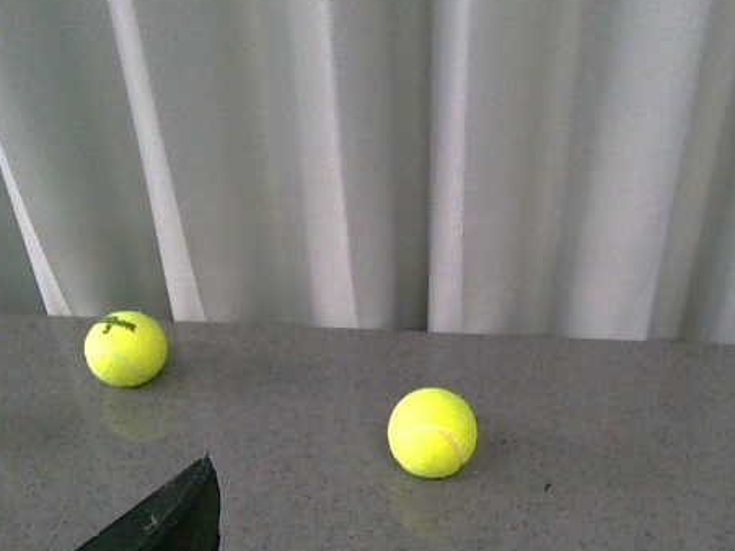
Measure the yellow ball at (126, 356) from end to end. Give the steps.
Physical span ≈ 6.7 cm
Opposite edges: (126, 312), (126, 387)
Apparent span = 387 - 312 = 75 px
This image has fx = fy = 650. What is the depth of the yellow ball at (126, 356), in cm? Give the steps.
Depth = focal length · physical span / apparent span = 650 · 6.7 / 75 = 58.1 cm
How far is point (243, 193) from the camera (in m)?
0.655
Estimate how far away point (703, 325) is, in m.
0.715
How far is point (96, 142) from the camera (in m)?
0.641
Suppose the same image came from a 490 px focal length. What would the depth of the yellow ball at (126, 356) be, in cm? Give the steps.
Depth = focal length · physical span / apparent span = 490 · 6.7 / 75 = 43.8 cm
